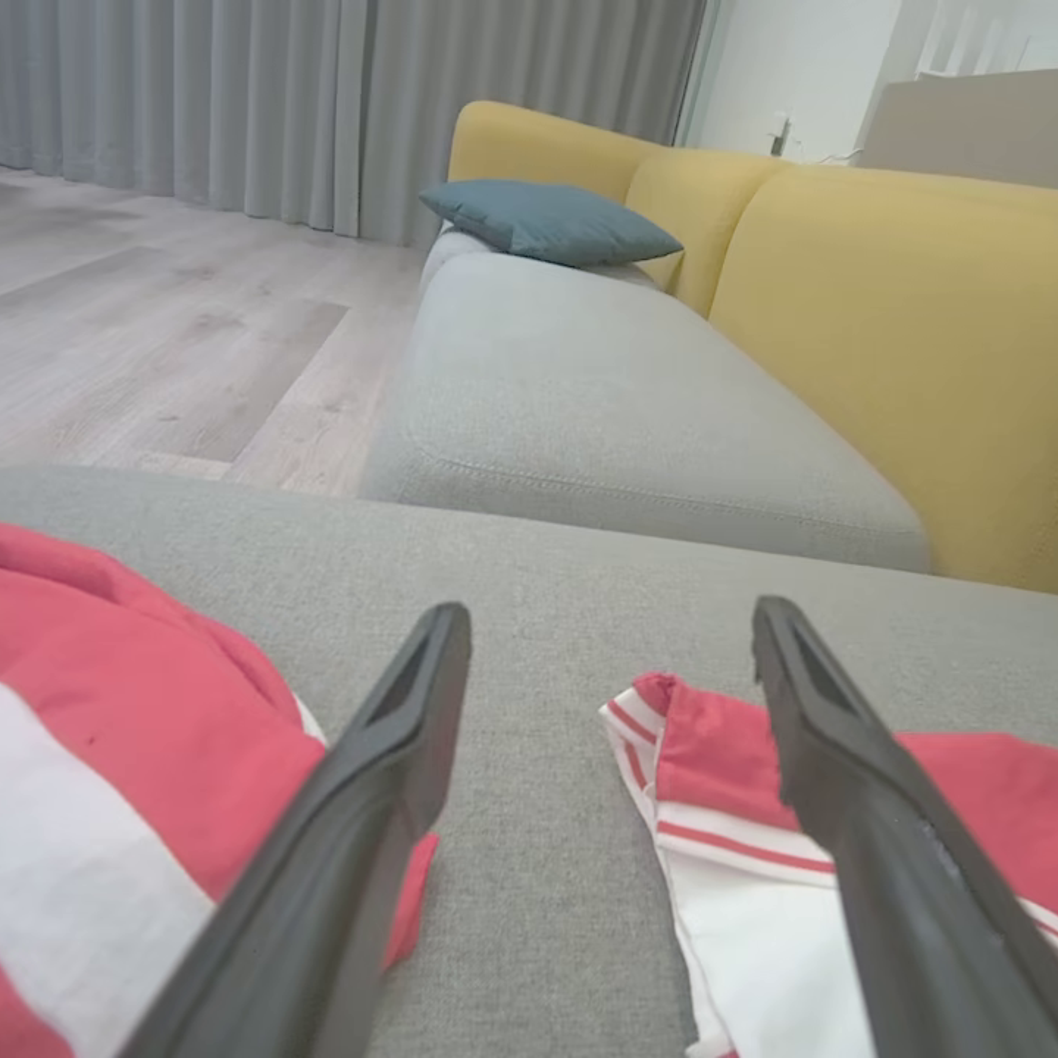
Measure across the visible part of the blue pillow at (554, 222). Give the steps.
Actual span ≈ 64.6 cm
Edges: (420, 195), (683, 248)
Span in the image = √((683 - 420)² + (248 - 195)²) = 268 px
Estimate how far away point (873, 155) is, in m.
1.628
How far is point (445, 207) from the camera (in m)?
1.685
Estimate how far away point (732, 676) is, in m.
0.333
